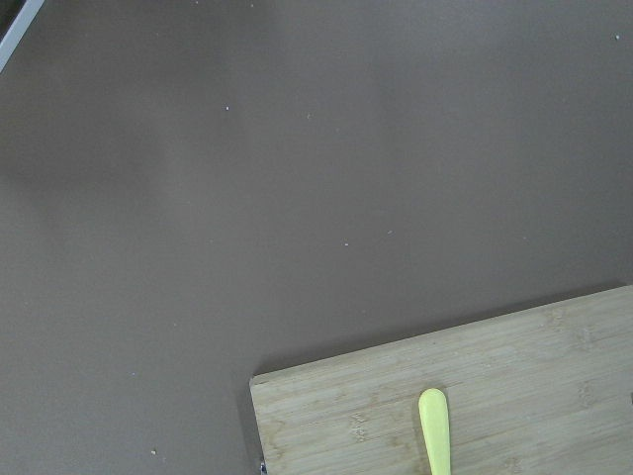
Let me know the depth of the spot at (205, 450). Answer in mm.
342 mm.

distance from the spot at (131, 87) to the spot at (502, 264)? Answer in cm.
31.5 cm.

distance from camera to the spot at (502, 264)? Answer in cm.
37.4 cm.

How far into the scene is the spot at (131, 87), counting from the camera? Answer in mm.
328 mm.

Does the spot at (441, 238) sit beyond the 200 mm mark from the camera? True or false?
True.

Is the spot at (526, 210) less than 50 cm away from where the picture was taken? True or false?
True.

